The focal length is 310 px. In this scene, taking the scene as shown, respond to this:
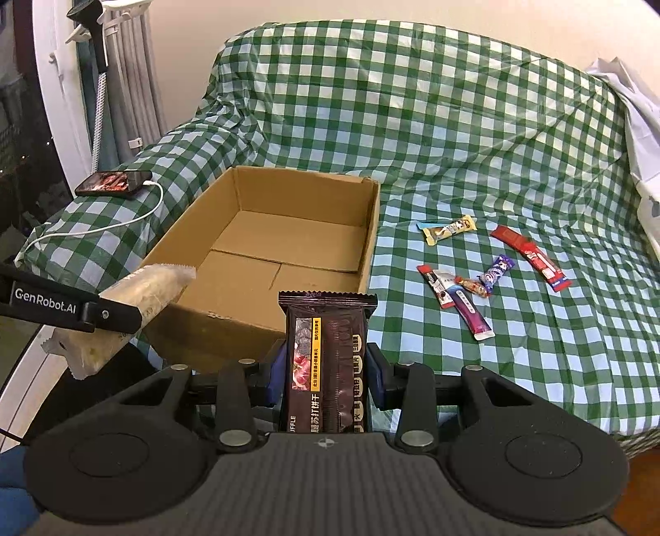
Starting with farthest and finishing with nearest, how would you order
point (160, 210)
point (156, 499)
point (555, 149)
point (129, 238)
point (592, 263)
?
point (555, 149), point (592, 263), point (160, 210), point (129, 238), point (156, 499)

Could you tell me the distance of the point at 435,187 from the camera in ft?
2.309

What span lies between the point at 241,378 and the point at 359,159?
2.449ft

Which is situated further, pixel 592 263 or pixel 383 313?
pixel 592 263

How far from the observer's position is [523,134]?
1.993 ft

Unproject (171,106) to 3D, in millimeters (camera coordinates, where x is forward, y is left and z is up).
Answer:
(971, 612, 669)

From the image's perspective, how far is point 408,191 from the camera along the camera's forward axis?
70.9cm

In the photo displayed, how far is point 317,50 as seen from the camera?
64.2 cm

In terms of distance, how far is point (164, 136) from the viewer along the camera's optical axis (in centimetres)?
61.2

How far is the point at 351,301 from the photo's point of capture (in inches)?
5.60

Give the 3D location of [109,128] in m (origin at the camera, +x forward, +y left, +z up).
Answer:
(0.723, 0.696, 0.473)

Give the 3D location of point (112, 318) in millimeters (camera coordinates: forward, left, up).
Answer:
(133, 113, -22)

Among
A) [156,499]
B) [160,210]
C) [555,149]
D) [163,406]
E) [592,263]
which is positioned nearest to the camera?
[156,499]

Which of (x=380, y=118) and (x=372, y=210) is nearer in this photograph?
(x=372, y=210)

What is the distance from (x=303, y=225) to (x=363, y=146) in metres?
0.311

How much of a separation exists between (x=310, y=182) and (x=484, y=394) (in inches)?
20.43

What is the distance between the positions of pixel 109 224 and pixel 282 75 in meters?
0.583

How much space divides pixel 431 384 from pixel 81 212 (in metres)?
0.554

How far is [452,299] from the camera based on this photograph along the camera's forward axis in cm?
48.1

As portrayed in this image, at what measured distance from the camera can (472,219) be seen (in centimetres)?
60.5

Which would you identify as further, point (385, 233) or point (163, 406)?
point (385, 233)

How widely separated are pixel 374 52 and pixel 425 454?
0.830 m

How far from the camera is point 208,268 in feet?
1.620
